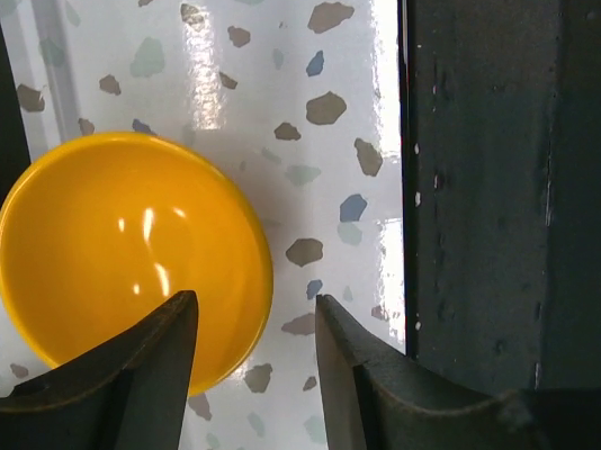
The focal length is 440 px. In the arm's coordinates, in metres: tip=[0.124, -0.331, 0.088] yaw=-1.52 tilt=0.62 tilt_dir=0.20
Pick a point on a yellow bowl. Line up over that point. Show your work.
Yellow bowl: at (120, 221)
Where the gripper would land: (264, 278)
Gap right in the picture ≈ -0.070 m
Gap up in the picture ≈ 0.016 m
Picture right, in the arm's axes = (cos(yaw), sin(yaw)) = (cos(-1.52), sin(-1.52)) = (0.051, -0.999)
Picture up, in the arm's axes = (-sin(yaw), cos(yaw)) = (0.999, 0.051)
Move = gap right × picture right + gap up × picture up = -0.070 × (0.051, -0.999) + 0.016 × (0.999, 0.051) = (0.012, 0.071) m
Goal = tip + move = (0.124, -0.331) + (0.012, 0.071) = (0.136, -0.260) m
Length of the move = √(0.012² + 0.071²) = 0.072 m
Lined up before moving (within 0.02 m)? 0.072 ≥ 0.02, so no
